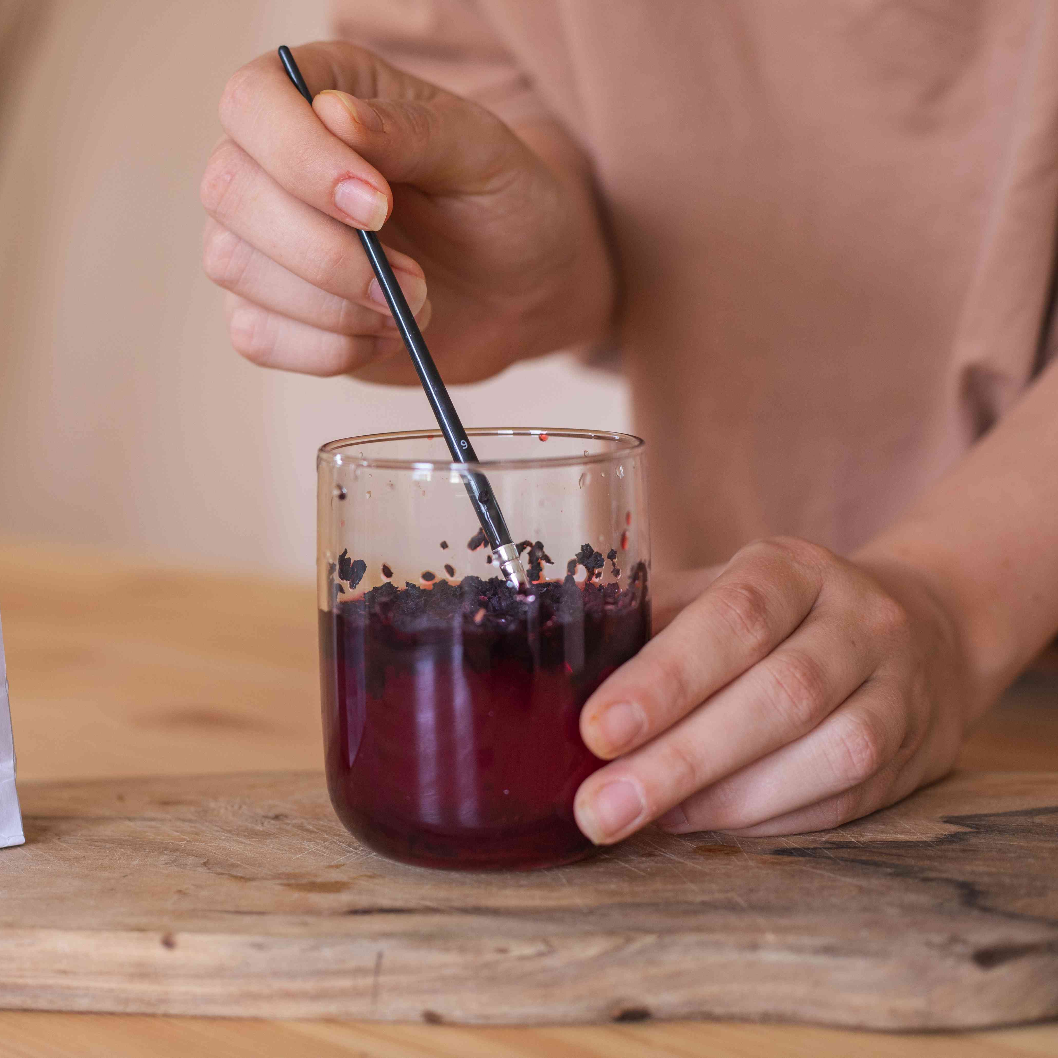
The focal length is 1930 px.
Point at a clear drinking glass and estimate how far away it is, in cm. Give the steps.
Position in the image: (470, 640)
Edge pixels: (438, 865), (504, 430)
Size in pixels = sqrt((504 - 438)^2 + (865 - 430)^2) = 440 px
Physical size ≈ 9.4 cm
Depth = focal length * physical size / size in pixels = 1930 * 9.4 / 440 = 41.2 cm
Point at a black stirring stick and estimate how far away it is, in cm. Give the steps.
Position in the image: (436, 392)
Edge pixels: (284, 49), (522, 592)
Size in pixels = sqrt((522 - 284)^2 + (592 - 49)^2) = 593 px
Physical size ≈ 13.3 cm
Depth = focal length * physical size / size in pixels = 1930 * 13.3 / 593 = 43.3 cm
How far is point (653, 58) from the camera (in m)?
0.66
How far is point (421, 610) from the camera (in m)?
0.41
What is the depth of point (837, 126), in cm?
63.6
